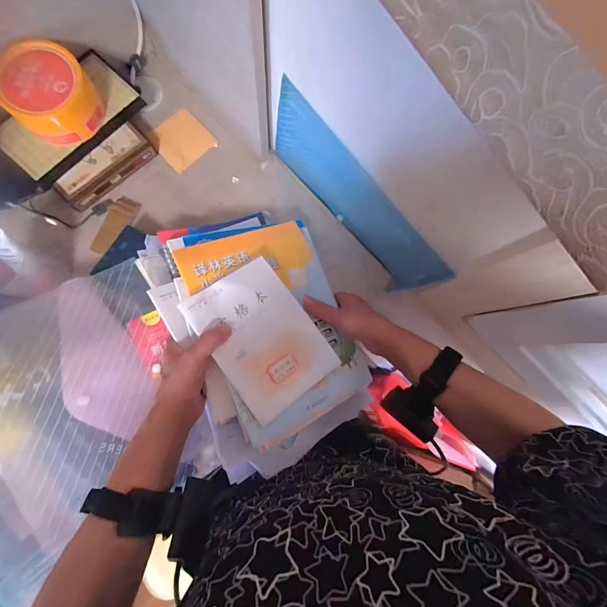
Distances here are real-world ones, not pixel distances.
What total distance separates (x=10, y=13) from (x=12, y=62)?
0.218ft

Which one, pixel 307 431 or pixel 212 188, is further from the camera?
pixel 212 188

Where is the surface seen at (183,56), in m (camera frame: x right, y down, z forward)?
(-0.195, -0.401, 0.524)

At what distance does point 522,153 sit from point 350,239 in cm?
40.5

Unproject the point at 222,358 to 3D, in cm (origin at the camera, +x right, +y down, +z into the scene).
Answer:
(-9.5, 6.5, 37.9)

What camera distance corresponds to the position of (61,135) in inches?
17.74

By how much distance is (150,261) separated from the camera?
0.439 m

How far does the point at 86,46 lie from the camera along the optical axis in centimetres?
48.4

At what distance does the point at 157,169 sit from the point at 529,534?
0.612 m

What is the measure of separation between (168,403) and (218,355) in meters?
0.072

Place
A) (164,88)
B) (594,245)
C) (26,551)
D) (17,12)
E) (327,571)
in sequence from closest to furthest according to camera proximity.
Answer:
1. (594,245)
2. (327,571)
3. (26,551)
4. (17,12)
5. (164,88)

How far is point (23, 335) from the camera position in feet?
1.315

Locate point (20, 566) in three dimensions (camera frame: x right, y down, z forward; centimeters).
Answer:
(-29.8, 27.8, 34.0)

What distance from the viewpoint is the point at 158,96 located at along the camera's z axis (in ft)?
1.789

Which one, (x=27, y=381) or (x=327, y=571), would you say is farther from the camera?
(x=27, y=381)

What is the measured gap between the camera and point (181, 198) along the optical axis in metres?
0.529

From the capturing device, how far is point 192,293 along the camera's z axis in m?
0.396

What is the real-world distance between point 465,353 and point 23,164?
69.5 cm

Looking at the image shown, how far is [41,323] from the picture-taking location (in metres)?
0.411

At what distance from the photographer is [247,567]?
0.188 meters

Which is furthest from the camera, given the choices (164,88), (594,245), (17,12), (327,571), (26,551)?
(164,88)

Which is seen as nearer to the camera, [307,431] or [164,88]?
[307,431]

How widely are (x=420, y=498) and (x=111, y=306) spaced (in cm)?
44.2
